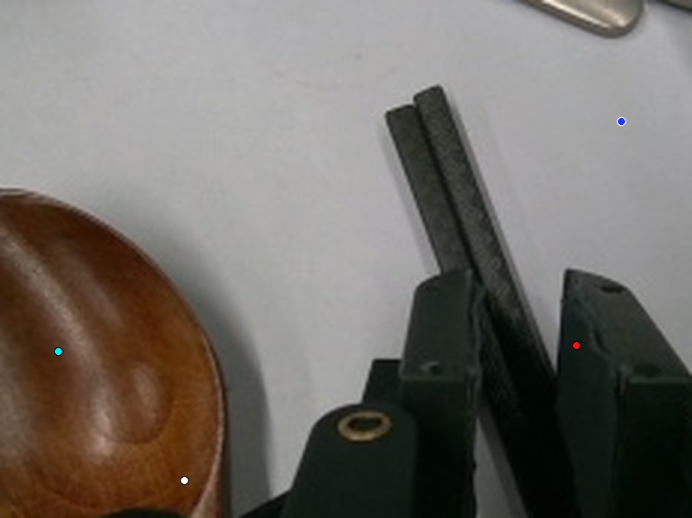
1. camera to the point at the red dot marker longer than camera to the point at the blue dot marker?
Nope
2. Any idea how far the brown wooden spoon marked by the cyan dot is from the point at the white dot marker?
2.7cm
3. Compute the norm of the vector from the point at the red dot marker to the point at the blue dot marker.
6.3cm
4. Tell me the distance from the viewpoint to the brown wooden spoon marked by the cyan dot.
10.5cm
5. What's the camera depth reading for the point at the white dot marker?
9.9cm
